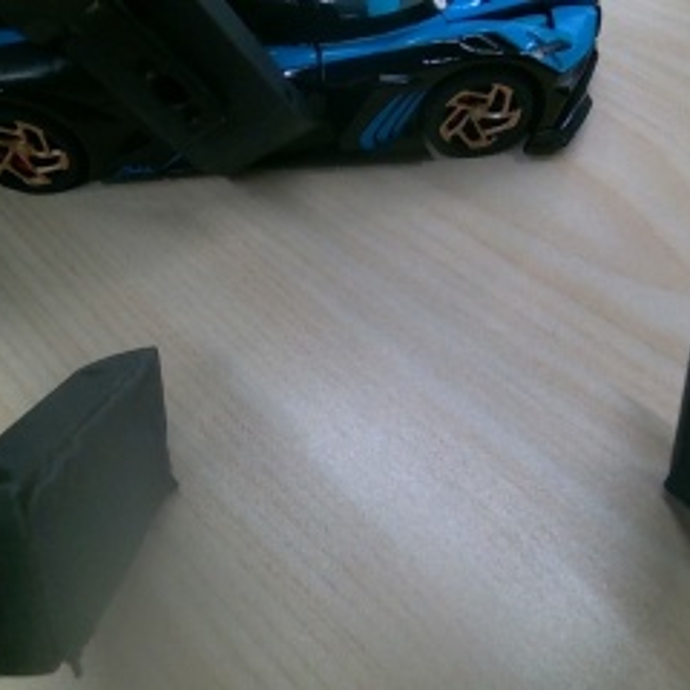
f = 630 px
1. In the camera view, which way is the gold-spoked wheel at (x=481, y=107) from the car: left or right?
Right.
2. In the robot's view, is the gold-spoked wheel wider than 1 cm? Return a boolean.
True
